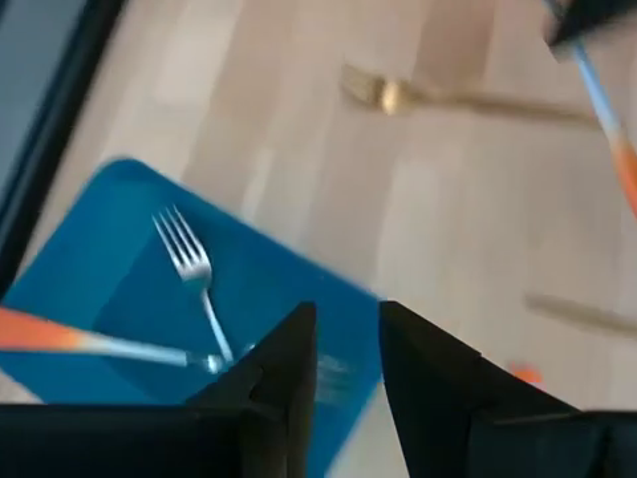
Q1. What is the depth value of point x=597, y=280 (millimeters)?
A1. Approximately 252 millimetres

Q2. Could you estimate how far point x=141, y=21 is from the camera (millimeters)?
A2. Approximately 348 millimetres

Q3. Point x=542, y=120: less than 660 millimetres from camera? Return a boolean.
A3. True

Q4. ok so point x=636, y=323 and point x=503, y=88, which one is further away from the camera in this shot
A4. Point x=503, y=88

Q5. Report the point-to-point distance between point x=141, y=21 and point x=636, y=323. (in millimeters)
A5. Approximately 409 millimetres

